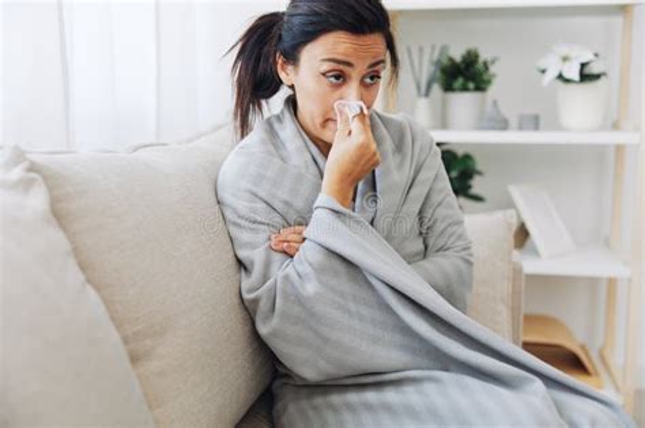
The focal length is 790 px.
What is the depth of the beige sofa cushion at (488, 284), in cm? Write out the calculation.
Opposite edges: (498, 210), (503, 337)
Physical size: about 24.5 cm
Apparent size = sqrt((503 - 498)^2 + (337 - 210)^2) = 127 px
Distance from the camera = focal length * physical size / apparent size = 790 * 24.5 / 127 = 152.4 cm
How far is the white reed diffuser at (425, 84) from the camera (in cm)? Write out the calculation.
Opposite edges: (429, 45), (429, 128)
Physical size: about 24.2 cm
Apparent size = 128 - 45 = 83 px
Distance from the camera = focal length * physical size / apparent size = 790 * 24.2 / 83 = 230.3 cm
